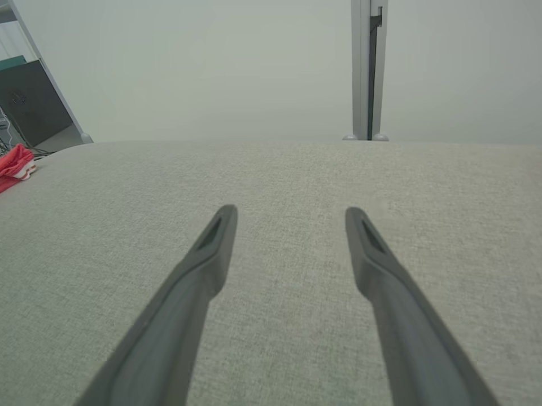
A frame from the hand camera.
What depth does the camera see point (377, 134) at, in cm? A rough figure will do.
About 62 centimeters.
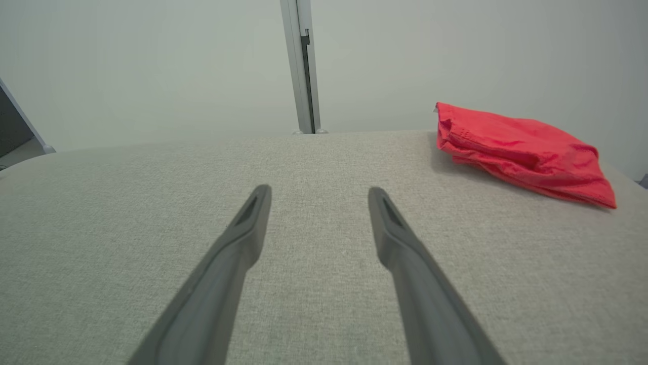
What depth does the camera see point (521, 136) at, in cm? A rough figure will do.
About 27 centimeters.
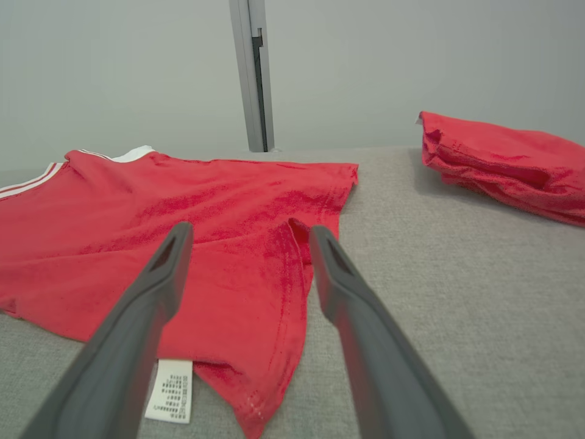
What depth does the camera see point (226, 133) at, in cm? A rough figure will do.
About 69 centimeters.
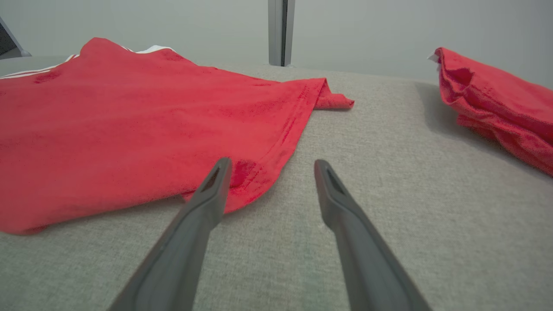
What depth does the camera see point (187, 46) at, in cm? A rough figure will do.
About 61 centimeters.
